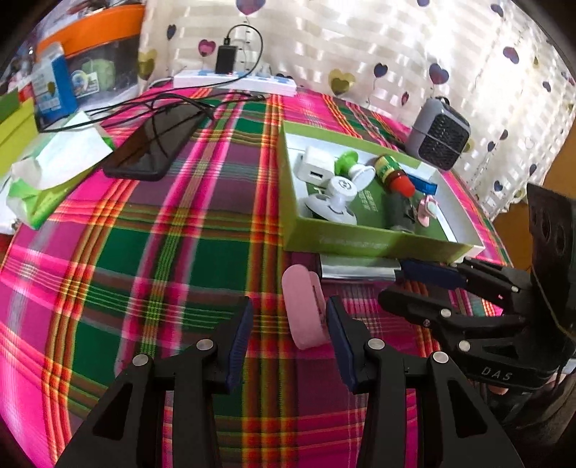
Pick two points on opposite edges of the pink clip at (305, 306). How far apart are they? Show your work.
Physical size ≈ 5.0 cm
Edge pixels: (297, 263), (314, 347)
Apparent size = sqrt((314 - 297)^2 + (347 - 263)^2) = 86 px
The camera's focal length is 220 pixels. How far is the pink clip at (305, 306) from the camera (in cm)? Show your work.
Depth = focal length * physical size / apparent size = 220 * 5.0 / 86 = 12.8 cm
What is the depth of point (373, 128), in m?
0.387
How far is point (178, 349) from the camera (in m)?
0.104
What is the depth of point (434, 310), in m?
0.112
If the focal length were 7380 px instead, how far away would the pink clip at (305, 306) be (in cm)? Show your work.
Depth = focal length * physical size / apparent size = 7380 * 5.0 / 86 = 429.1 cm
